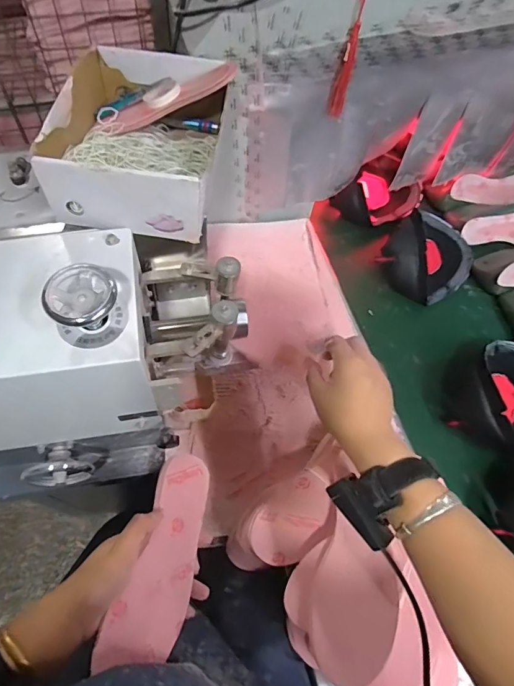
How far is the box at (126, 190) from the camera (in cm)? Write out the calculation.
Opposite edges: (133, 49), (112, 228)
Real size ~ 21.6 cm
Apparent size = sqrt((133 - 112)**2 + (228 - 49)**2) = 180 px
Focal length ~ 410 px
Depth = focal length * real size / apparent size = 410 * 21.6 / 180 = 49.2 cm
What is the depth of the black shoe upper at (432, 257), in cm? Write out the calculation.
Opposite edges: (391, 232), (459, 287)
Real size ~ 16.7 cm
Apparent size = sqrt((459 - 391)**2 + (287 - 232)**2) = 87 px
Depth = focal length * real size / apparent size = 410 * 16.7 / 87 = 78.7 cm
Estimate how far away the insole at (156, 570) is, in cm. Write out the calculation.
Opposite edges: (183, 452), (97, 673)
Real size ~ 24.4 cm
Apparent size = sqrt((183 - 97)**2 + (673 - 452)**2) = 237 px
Depth = focal length * real size / apparent size = 410 * 24.4 / 237 = 42.2 cm
